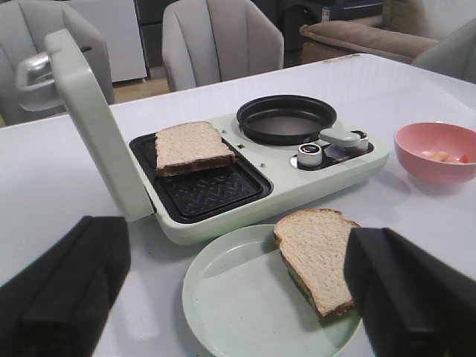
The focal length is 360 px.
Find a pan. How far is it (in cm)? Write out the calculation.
Pixel: (285, 119)
Opposite edges: (238, 120), (335, 120)
Apparent size = 335 - 238 = 97 px
Physical size ≈ 15.8 cm
Depth = focal length × physical size / apparent size = 360 × 15.8 / 97 = 58.6 cm
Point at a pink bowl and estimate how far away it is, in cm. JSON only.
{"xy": [419, 140], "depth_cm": 59.2}
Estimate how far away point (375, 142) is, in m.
0.550
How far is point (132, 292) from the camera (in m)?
0.405
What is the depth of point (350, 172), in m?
0.497
